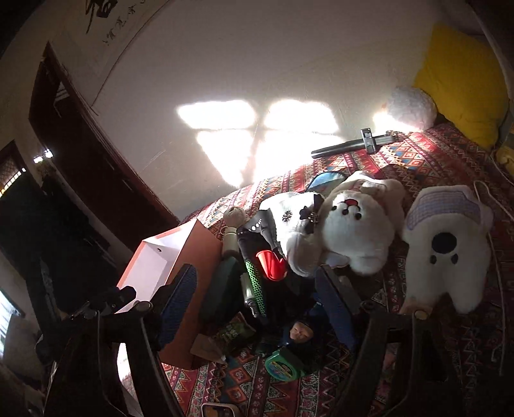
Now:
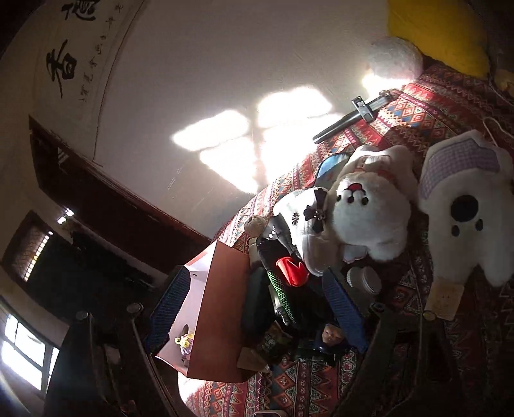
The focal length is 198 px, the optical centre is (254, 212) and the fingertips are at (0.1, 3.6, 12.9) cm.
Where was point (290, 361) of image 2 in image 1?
[250, 356]
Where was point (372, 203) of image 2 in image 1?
[364, 220]
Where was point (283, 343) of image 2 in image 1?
[245, 336]
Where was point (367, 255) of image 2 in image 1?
[348, 266]
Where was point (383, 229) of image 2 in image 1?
[368, 245]
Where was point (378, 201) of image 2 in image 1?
[371, 220]
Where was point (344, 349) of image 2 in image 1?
[310, 350]
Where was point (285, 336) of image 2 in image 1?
[249, 328]
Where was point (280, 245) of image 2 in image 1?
[262, 238]
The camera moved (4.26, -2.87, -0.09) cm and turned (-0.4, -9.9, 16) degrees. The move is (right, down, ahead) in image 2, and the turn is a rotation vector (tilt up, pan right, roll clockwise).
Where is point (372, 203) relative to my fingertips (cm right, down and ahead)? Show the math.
Match in image 1: (364, 220)
Lens distortion: large, but it mostly cancels out here
Corrected for the turn = (364, 220) rotated by (0.4, 9.9, -16) degrees = (411, 180)
Disparity in x = 411 - 372 = 39 px
Pixels from centre = 411 - 254 = 157 px
Depth = (focal length × move right - pixels from centre × move ahead) / disparity = (198 × 4.26 - 157 × (-0.09)) / 39 = (843.48 - (-14.13)) / 39 = 857.61 / 39 = 22.0 cm
Right of the camera ≈ 15.1 cm
Down from the camera ≈ -1.1 cm
From the fingertips = (right, down, depth) - fingertips = (15.1, -1.1, 22.0) - (0.1, 3.6, 12.9) = (15.0, -4.7, 9.1) cm
Between the fingers? no
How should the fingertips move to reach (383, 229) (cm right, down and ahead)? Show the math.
Match in image 1: (368, 245)
Lens distortion: large, but it mostly cancels out here
Corrected for the turn = (368, 245) rotated by (0.4, 9.9, -16) degrees = (424, 206)
Disparity in x = 424 - 383 = 41 px
Pixels from centre = 424 - 254 = 170 px
Depth = (focal length × move right - pixels from centre × move ahead) / disparity = (198 × 4.26 - 170 × (-0.09)) / 41 = (843.48 - (-15.3)) / 41 = 858.78 / 41 = 20.9 cm
Right of the camera ≈ 16.3 cm
Down from the camera ≈ 2.2 cm
From the fingertips = (right, down, depth) - fingertips = (16.3, 2.2, 20.9) - (0.1, 3.6, 12.9) = (16.2, -1.4, 8.0) cm
Between the fingers? no
